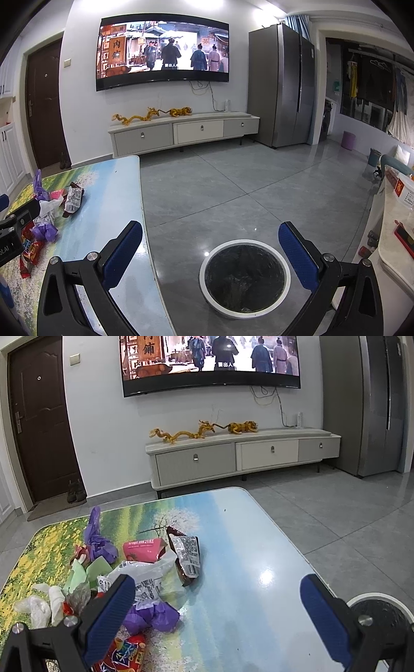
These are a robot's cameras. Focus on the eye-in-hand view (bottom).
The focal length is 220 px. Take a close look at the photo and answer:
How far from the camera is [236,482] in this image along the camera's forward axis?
1.798m

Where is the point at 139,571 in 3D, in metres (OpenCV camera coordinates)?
(-0.083, 0.082, 0.245)

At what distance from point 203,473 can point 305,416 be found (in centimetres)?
128.8

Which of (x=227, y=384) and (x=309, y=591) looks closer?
(x=309, y=591)

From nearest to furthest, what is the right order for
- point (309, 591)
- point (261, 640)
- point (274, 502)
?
point (309, 591)
point (261, 640)
point (274, 502)

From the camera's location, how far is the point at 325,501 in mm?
1365

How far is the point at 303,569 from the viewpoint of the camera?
27.6 centimetres

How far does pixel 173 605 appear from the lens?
0.249 metres

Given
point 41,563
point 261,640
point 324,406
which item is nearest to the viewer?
point 261,640

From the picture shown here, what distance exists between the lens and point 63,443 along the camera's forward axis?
1.876 metres

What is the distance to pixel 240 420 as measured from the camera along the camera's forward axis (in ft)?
5.747

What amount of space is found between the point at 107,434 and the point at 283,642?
172.2 cm

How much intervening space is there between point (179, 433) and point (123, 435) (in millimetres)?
450

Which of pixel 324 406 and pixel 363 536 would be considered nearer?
pixel 363 536

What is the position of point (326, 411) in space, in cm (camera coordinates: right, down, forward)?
(126.5, -102.2, 188.8)

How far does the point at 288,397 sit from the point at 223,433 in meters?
0.789

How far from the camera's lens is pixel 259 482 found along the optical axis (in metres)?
1.761

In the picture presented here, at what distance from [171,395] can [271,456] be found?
36.70 inches

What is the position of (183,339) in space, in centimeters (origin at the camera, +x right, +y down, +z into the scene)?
(-19.3, -125.6, 126.9)

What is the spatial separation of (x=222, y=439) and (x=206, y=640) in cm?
144.3

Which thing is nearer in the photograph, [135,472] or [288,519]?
[288,519]

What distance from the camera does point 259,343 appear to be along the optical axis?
1.414 metres

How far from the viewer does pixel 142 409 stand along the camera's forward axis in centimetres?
149.3
